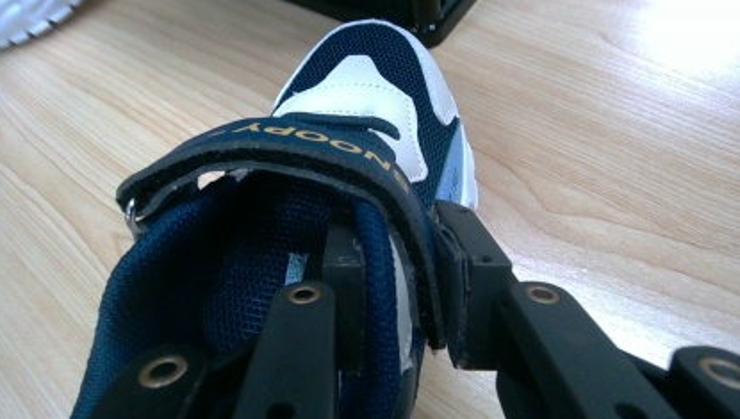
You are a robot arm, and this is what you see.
Q: how about the spot at (439, 107), is it farther than 0.06m from the camera
A: yes
Q: Give me the depth of the spot at (132, 98). No need to be exact.
A: 0.25m
Q: Find the difference in distance from the camera, the spot at (54, 295) versus the spot at (232, 373). No need to be exact.
A: 0.13m
Q: What's the distance to the spot at (551, 152) from the camera position? No need to be exact.
A: 0.18m
Q: For this image, determine the depth of the spot at (528, 170). No need to be exact.
A: 0.18m
Q: What is the distance between the camera and the spot at (386, 73)? No need to be exact.
A: 0.16m
Q: I'm wondering how far the spot at (54, 295) is from the spot at (386, 73). No need to be exact.
A: 0.19m
